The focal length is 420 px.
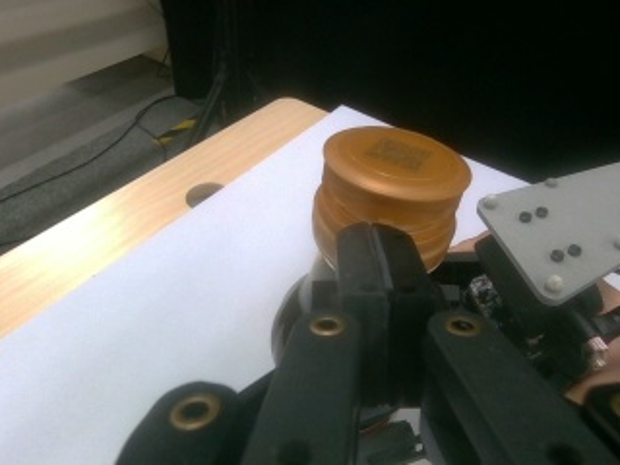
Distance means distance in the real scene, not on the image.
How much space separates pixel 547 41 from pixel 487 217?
65.9 centimetres

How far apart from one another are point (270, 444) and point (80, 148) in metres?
1.723

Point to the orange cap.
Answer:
(392, 190)

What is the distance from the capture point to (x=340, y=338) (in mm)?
69

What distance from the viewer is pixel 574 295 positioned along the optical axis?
15.1cm

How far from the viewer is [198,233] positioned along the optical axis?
41.5 centimetres

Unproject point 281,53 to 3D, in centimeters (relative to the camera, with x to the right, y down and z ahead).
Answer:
(-7.3, -47.0, 110.1)

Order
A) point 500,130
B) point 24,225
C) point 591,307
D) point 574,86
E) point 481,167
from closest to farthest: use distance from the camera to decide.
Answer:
1. point 591,307
2. point 481,167
3. point 574,86
4. point 500,130
5. point 24,225

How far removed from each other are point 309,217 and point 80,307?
0.731 ft

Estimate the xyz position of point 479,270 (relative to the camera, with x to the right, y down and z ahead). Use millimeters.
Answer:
(87, 19, 212)

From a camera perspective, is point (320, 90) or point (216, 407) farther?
point (320, 90)

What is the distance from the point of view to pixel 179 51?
1.484m

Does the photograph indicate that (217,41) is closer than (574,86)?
No

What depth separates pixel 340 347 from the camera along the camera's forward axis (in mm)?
66

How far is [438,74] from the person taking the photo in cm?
81.0

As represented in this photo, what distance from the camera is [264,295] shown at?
370 mm

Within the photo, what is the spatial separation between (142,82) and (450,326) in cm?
209.0

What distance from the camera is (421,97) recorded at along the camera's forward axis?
0.861m
